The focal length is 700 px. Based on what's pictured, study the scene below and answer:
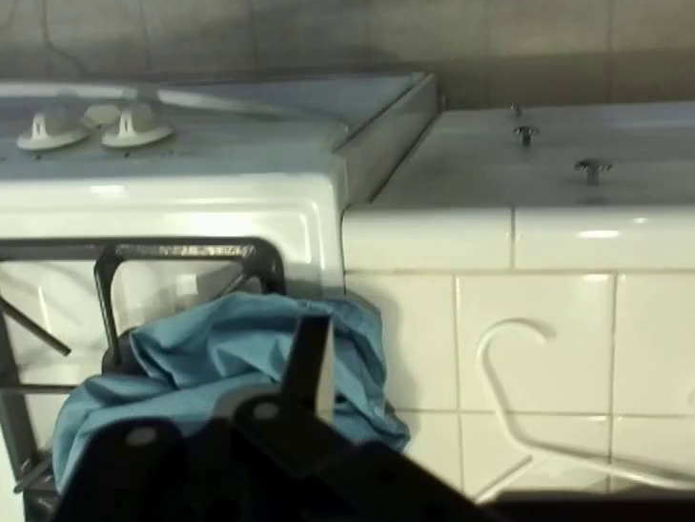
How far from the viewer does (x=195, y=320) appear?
520 millimetres

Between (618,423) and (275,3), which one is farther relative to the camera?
(275,3)

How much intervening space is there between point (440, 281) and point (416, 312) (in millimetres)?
30

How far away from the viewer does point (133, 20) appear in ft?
4.514

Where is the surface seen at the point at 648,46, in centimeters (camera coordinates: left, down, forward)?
(-52.4, -37.4, 118.2)

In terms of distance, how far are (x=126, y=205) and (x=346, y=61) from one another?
862 millimetres

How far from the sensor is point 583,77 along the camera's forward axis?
1222 mm

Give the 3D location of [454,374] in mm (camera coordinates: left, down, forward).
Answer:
(-80, 85, 521)

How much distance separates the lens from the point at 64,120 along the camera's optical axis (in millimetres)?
590

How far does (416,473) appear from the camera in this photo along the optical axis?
0.092m

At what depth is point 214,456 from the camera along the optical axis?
0.114m

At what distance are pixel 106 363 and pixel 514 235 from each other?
33.1 centimetres

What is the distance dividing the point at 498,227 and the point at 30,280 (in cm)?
37.1

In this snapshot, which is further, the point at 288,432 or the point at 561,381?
the point at 561,381

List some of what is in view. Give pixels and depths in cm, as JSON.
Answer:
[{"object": "blue cloth", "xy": [189, 373], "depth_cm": 51.4}]

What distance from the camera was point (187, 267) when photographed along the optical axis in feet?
1.779

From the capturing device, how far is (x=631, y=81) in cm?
120.5

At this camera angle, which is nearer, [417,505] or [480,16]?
[417,505]
